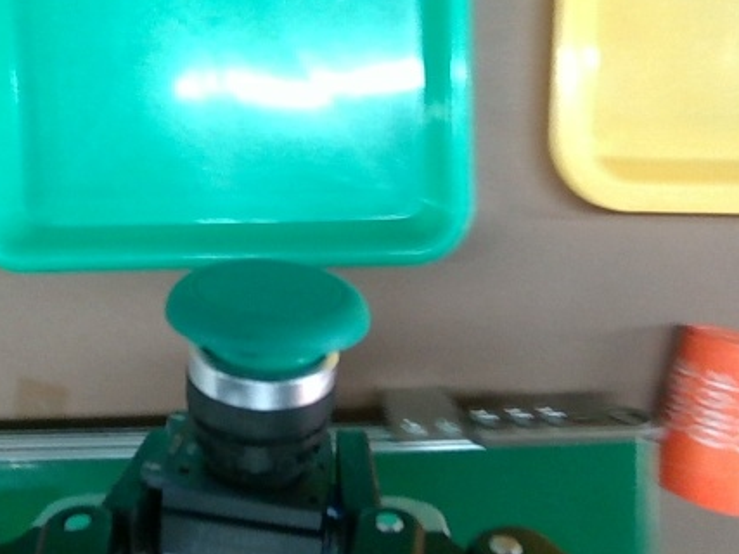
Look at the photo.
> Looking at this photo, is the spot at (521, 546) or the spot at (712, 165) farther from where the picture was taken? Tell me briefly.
The spot at (712, 165).
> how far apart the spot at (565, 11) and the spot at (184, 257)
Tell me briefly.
About 0.213 metres.
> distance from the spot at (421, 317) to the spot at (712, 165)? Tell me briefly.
That's roughly 0.163 metres.
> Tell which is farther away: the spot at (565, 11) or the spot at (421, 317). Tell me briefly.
The spot at (421, 317) is farther.
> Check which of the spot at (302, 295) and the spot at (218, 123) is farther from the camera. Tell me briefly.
The spot at (218, 123) is the farther one.
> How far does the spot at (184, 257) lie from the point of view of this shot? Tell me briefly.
0.322 metres.
